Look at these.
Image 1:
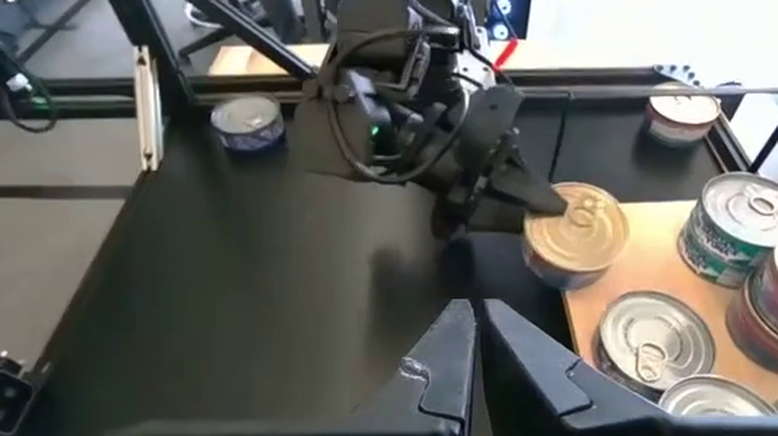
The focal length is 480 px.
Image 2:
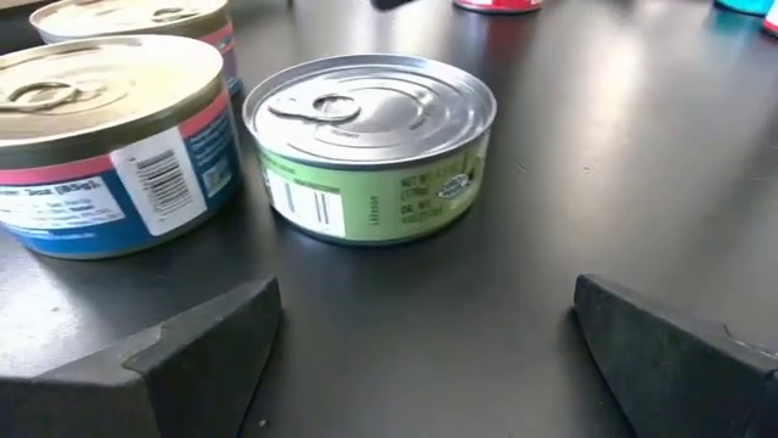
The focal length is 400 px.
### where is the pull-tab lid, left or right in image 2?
Left.

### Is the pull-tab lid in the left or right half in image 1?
Right.

